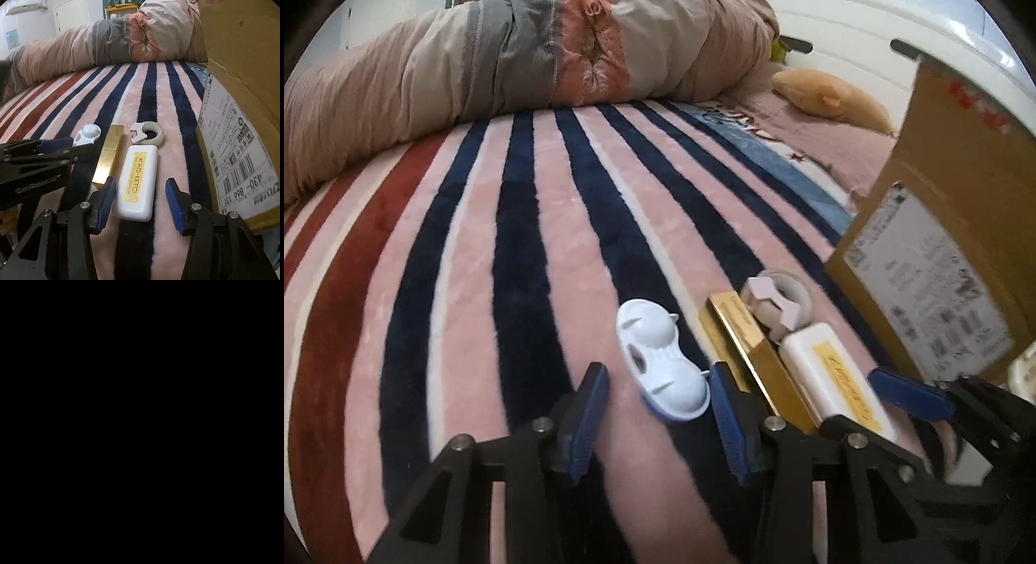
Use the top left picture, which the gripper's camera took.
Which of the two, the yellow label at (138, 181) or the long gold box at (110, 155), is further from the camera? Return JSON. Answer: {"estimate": "long gold box"}
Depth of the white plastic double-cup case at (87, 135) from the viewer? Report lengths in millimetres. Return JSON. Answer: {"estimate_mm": 171}
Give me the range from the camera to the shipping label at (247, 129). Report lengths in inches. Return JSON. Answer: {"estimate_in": 2.4}
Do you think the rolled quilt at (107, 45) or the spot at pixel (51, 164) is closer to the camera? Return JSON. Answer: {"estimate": "spot at pixel (51, 164)"}
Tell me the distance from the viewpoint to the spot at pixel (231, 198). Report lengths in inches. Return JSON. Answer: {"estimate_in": 2.9}
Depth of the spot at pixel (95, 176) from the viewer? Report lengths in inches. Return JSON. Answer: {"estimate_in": 5.1}
